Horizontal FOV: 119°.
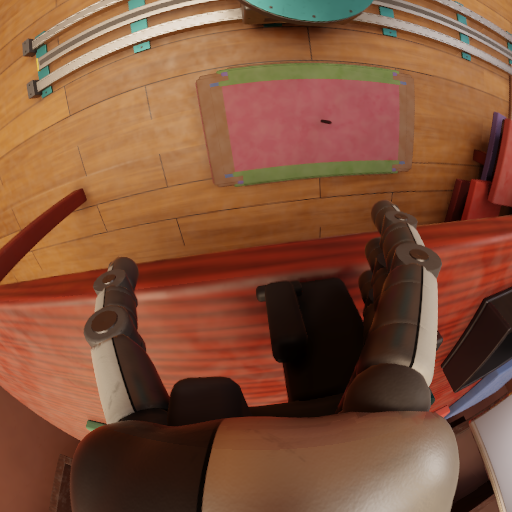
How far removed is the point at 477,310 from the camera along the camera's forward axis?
0.226m

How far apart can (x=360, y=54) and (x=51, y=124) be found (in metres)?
1.192

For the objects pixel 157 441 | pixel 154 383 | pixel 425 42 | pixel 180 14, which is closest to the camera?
pixel 157 441

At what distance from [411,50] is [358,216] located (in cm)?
75.2

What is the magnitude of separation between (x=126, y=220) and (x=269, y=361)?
90.9cm

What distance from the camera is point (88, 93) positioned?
612 millimetres

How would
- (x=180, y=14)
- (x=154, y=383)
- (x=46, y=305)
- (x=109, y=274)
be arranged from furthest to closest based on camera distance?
(x=180, y=14)
(x=46, y=305)
(x=109, y=274)
(x=154, y=383)

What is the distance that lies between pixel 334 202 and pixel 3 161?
1.546 m

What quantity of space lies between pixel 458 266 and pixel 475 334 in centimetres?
14.6

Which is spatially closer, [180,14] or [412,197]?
[180,14]

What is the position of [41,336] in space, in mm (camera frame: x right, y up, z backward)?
(-254, -95, -203)

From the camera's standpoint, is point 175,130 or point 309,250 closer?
point 309,250

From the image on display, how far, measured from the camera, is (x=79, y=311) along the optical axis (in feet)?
0.592

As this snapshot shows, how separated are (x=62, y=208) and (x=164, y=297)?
0.826 meters

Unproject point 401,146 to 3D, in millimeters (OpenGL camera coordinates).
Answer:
(546, 411, -752)

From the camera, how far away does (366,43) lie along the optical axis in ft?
1.902

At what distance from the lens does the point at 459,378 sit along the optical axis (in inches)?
9.78

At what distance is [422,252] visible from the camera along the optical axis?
0.070 meters

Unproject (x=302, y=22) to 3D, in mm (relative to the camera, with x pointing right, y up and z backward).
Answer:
(112, 562, -398)

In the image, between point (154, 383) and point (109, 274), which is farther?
point (109, 274)

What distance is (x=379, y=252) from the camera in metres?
0.118

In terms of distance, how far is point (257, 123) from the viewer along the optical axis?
70.6 cm

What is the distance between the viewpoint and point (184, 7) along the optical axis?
0.480 meters
